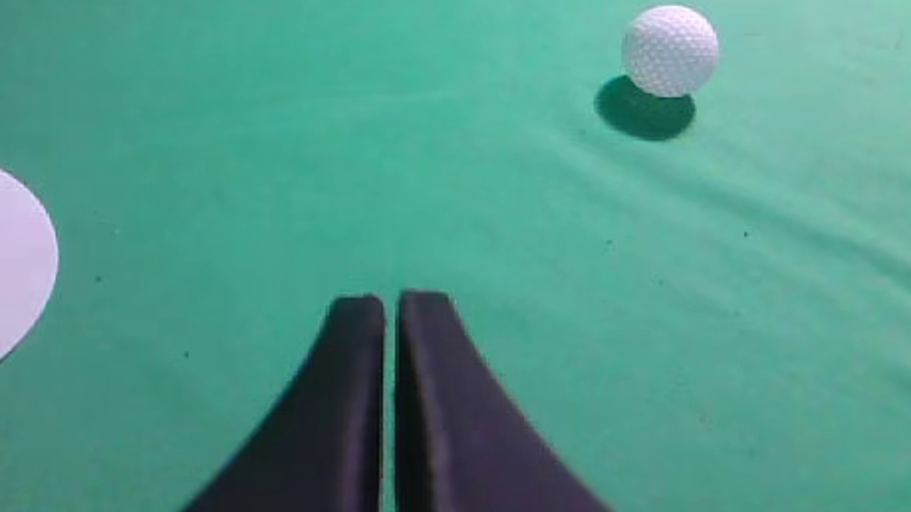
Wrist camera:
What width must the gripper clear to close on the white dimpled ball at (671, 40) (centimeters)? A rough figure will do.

4 cm wide.

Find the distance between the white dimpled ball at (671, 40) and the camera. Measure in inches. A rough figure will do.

Looks like 16 in.

